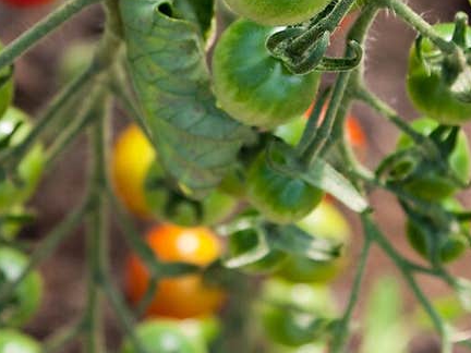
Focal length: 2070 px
Query: Edge to edge, how wide is the orange tomato @ (182,287)?
Result: 0.9 in
Query: please estimate depth for the orange tomato @ (182,287)
[A] 10.1 in
[B] 21.1 in
Result: B
